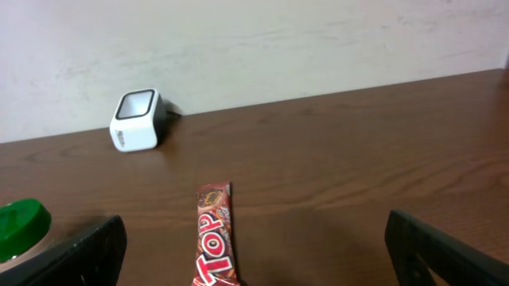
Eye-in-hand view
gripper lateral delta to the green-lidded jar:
21.4 cm left.
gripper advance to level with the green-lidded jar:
11.0 cm.
